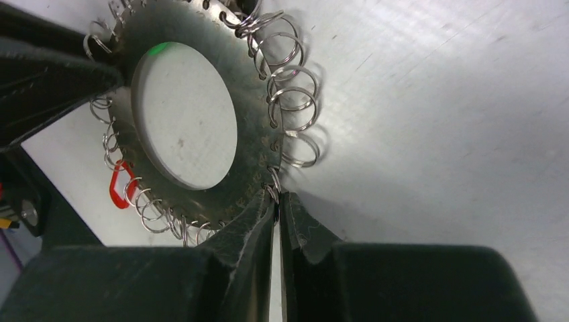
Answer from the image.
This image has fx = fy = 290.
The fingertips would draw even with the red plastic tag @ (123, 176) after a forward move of 2.1 inches.
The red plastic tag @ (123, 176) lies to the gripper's left.
